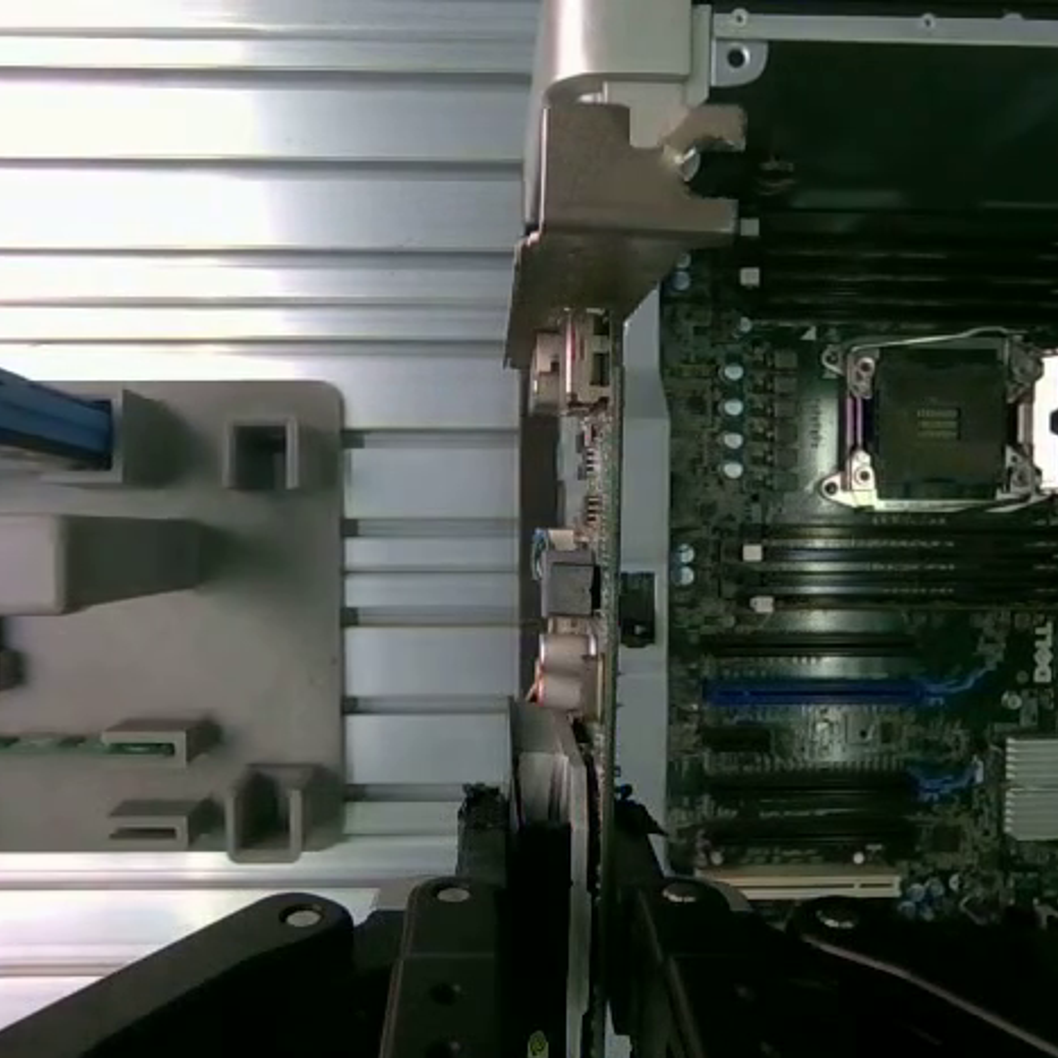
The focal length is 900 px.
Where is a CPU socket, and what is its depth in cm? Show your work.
Position in the image: (936, 408)
Opposite edges: (841, 422), (1029, 422)
Size in pixels = 1029 - 841 = 188 px
Real size ≈ 8.1 cm
Depth = focal length * real size / size in pixels = 900 * 8.1 / 188 = 38.8 cm
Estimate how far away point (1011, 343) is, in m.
0.381
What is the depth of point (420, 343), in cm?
39.9
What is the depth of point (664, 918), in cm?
10.1
